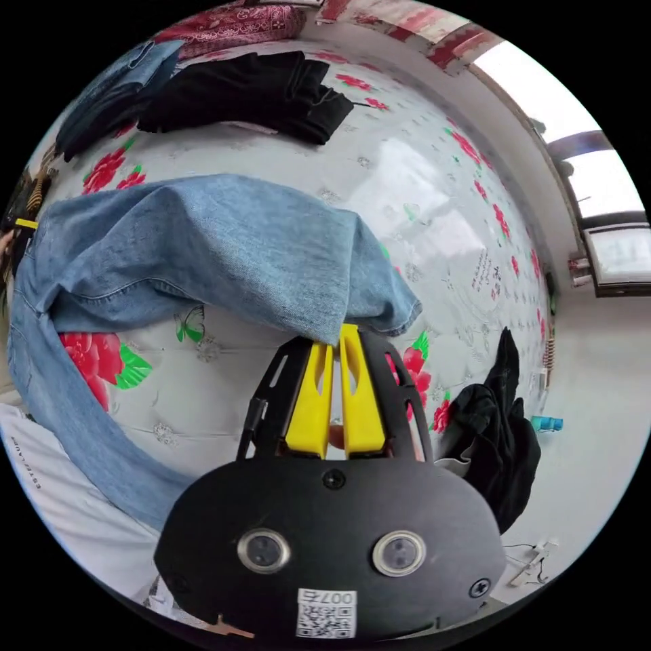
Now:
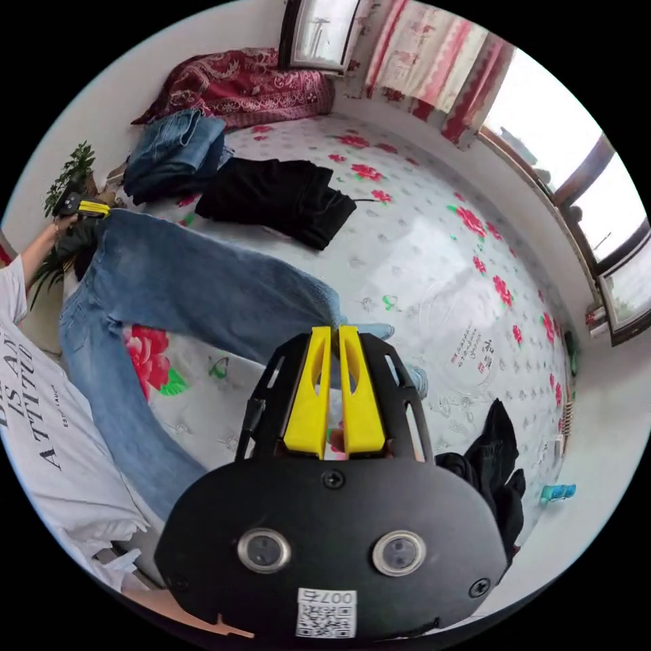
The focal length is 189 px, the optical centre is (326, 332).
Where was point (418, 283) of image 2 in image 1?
[434, 197]
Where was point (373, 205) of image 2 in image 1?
[371, 110]
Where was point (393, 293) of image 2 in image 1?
[413, 201]
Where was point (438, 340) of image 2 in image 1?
[459, 261]
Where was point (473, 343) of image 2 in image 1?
[486, 268]
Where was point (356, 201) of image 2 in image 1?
[352, 102]
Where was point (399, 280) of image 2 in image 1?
[415, 190]
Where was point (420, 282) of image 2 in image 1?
[435, 195]
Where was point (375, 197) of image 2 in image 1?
[370, 104]
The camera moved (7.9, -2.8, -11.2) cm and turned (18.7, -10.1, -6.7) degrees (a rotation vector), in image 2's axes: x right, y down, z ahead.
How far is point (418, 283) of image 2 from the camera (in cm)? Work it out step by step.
Same point in image 1: (434, 197)
Lens distortion: too large to triangulate
Depth ≈ 44.2 cm
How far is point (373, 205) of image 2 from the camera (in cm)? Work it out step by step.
Same point in image 1: (371, 110)
Lens distortion: too large to triangulate
Depth ≈ 50.3 cm
